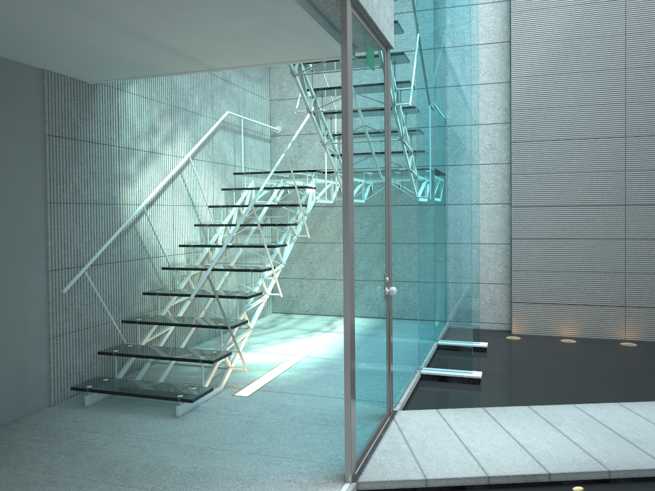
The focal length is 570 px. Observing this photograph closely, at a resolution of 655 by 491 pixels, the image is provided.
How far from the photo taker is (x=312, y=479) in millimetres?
2415

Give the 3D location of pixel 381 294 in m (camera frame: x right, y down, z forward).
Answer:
(0.28, 0.36, 2.97)

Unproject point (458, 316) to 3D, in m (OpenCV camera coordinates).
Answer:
(0.93, 0.64, 3.99)

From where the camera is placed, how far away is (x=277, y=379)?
12.7 ft

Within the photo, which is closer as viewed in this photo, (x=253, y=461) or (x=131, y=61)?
(x=253, y=461)

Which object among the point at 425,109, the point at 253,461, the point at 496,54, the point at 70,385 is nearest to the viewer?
the point at 253,461

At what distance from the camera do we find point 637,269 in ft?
16.9

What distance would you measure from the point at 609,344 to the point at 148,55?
448 centimetres

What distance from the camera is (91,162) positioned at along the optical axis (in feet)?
12.2

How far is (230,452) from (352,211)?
1304 millimetres

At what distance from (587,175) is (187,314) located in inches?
151

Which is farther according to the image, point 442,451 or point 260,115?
point 260,115

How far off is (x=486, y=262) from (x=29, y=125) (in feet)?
14.0

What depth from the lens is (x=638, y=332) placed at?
17.0ft

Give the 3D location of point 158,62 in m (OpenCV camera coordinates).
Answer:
(-0.96, -0.93, 3.22)

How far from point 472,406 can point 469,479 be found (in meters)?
1.10

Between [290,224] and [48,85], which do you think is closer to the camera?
[48,85]

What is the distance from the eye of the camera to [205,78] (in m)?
5.10

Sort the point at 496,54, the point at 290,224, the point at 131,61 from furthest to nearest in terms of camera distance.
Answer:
the point at 496,54, the point at 290,224, the point at 131,61

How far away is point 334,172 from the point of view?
4.88 m

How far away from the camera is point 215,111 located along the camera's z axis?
17.3ft

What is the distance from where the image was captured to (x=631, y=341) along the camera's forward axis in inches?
204

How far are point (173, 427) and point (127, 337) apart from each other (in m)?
1.23
